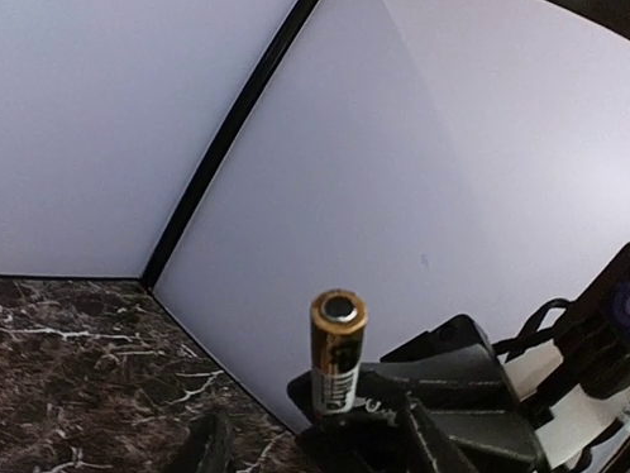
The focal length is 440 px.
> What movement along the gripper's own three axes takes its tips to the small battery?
0.004 m right, then 0.013 m up, then 0.001 m back
